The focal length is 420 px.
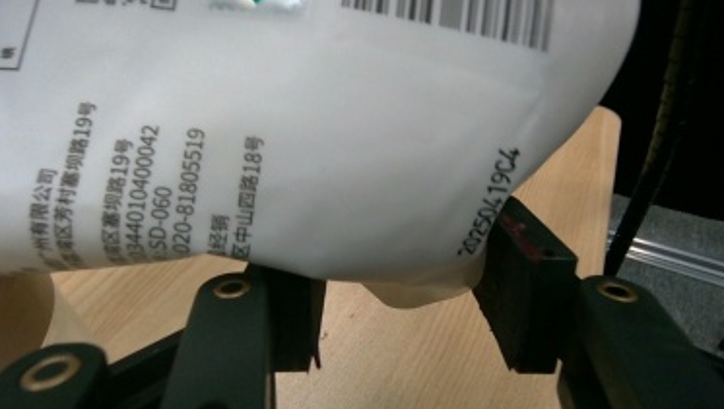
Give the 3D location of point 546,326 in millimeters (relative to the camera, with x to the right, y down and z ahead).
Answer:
(32, 21, 72)

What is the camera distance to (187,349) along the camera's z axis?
52 mm

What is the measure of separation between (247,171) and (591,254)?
207 millimetres

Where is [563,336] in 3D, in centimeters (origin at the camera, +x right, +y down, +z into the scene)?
(3.5, 2.3, 7.3)

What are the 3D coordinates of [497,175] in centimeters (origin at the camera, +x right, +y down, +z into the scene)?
(2.0, -0.4, 6.1)

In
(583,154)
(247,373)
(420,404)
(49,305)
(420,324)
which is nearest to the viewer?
(247,373)

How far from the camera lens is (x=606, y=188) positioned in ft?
0.830

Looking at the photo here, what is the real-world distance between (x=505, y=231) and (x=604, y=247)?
170mm

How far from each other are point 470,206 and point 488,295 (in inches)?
1.20

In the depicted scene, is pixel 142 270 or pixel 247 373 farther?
pixel 142 270

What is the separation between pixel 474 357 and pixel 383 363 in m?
0.037

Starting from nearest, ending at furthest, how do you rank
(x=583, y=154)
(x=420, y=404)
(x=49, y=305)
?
(x=49, y=305), (x=420, y=404), (x=583, y=154)

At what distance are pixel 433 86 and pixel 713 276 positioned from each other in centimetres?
120.5

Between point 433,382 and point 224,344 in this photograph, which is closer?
point 224,344

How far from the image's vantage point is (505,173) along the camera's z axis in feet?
0.201

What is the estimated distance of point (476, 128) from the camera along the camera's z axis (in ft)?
0.189

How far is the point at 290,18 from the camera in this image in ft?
0.194

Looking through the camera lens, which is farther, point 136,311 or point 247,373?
point 136,311

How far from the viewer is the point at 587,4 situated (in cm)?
5.6

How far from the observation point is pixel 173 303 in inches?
7.68

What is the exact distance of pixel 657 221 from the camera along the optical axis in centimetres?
108.7

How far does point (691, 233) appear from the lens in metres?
1.053

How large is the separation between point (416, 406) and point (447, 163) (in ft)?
0.415
